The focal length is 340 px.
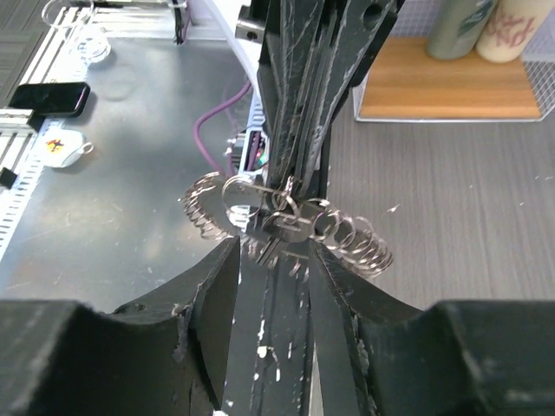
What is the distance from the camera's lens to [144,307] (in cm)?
7.4

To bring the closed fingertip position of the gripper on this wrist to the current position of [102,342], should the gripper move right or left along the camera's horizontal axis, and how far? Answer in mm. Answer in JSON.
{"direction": "left", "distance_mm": 18}

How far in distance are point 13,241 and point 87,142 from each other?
190 mm

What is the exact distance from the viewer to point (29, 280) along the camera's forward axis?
0.485 metres

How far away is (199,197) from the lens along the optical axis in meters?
0.188

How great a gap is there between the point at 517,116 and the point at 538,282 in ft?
0.896

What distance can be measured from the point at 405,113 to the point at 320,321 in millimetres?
529

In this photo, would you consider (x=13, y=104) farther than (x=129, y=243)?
Yes

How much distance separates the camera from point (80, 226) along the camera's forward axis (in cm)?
51.4

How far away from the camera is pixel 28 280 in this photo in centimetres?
48.5

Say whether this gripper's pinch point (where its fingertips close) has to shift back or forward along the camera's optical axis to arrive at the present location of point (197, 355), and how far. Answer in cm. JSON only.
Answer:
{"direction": "back", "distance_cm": 7.6}

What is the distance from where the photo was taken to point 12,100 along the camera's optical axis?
0.610 m

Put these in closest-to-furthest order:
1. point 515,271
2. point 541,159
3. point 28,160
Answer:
point 515,271
point 541,159
point 28,160

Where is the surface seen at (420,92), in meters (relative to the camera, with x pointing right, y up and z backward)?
(0.239, 0.195, -0.571)

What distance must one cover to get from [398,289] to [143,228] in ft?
1.231

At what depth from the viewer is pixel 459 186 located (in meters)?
0.509

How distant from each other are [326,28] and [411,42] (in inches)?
22.89

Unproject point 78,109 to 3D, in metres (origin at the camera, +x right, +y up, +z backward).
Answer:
(-0.353, 0.173, -0.594)

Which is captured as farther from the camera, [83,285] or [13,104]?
[13,104]

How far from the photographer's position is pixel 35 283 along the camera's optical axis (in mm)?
483

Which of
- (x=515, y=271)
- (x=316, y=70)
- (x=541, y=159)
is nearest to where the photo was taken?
(x=316, y=70)

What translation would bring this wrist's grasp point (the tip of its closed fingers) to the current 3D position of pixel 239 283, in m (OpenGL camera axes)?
(-0.051, -0.087, -0.319)

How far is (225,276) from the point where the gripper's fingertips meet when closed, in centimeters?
4.0

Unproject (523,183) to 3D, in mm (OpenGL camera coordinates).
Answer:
(369, 37, -507)

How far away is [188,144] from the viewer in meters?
0.568

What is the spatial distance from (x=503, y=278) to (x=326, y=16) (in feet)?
1.498

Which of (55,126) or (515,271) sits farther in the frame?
(55,126)
